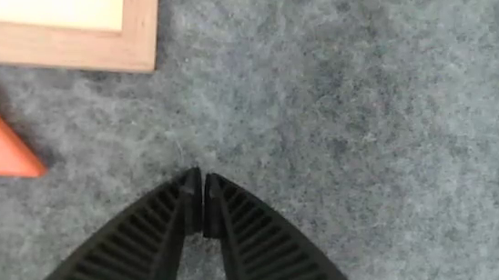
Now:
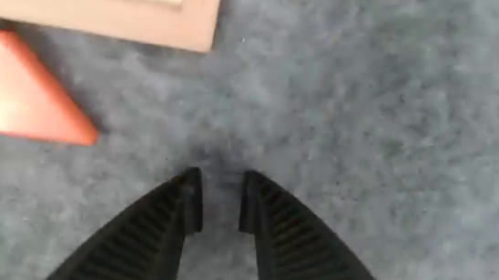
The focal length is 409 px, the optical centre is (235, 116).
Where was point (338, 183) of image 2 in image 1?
[293, 186]
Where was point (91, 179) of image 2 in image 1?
[49, 209]
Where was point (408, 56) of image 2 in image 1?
[338, 61]
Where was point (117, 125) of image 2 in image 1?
[71, 152]
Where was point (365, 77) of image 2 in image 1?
[303, 83]
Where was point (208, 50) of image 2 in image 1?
[152, 70]
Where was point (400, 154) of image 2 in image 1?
[346, 151]
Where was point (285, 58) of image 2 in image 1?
[227, 73]
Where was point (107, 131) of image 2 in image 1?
[62, 159]
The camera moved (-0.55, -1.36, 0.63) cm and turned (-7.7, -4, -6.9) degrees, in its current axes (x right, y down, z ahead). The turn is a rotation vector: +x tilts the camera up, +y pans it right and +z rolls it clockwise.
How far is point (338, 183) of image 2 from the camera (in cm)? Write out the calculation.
Match in image 1: (293, 186)
Lens distortion: small
With the camera's turn undone = (293, 186) rotated by (7.7, 4, 6.9) degrees = (316, 139)
Disparity in y = 139 − 183 = -44 px
Pixels from centre = 139 − 116 = 23 px
Depth = (focal length × move down − pixels from centre × move ahead) ÷ disparity = (409 × (-1.36) − 23 × 0.63) ÷ (-44) = (-556.24 − 14.49) ÷ (-44) = -570.73 ÷ (-44) = 13.0 cm
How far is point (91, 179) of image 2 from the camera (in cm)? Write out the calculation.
Match in image 1: (49, 209)
Lens distortion: small
With the camera's turn undone = (49, 209) rotated by (7.7, 4, 6.9) degrees = (79, 131)
Disparity in y = 131 − 179 = -48 px
Pixels from centre = 131 − 116 = 15 px
Depth = (focal length × move down − pixels from centre × move ahead) ÷ disparity = (409 × (-1.36) − 15 × 0.63) ÷ (-48) = (-556.24 − 9.45) ÷ (-48) = -565.69 ÷ (-48) = 11.8 cm
